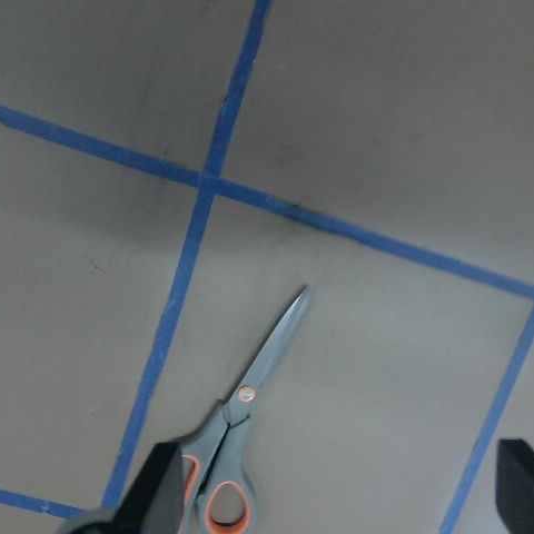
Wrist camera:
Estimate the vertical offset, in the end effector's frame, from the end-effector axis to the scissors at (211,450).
The gripper should go 8.3 centimetres down.

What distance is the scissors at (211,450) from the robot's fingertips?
About 20.7 centimetres from the scissors at (211,450).

